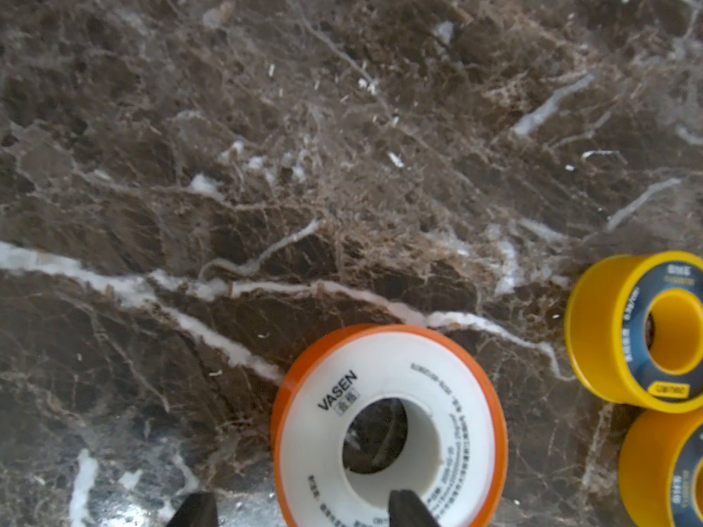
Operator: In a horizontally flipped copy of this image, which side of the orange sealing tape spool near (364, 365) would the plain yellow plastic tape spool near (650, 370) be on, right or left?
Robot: Left
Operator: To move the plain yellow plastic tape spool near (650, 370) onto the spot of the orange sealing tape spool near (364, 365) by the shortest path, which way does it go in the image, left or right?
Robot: Left
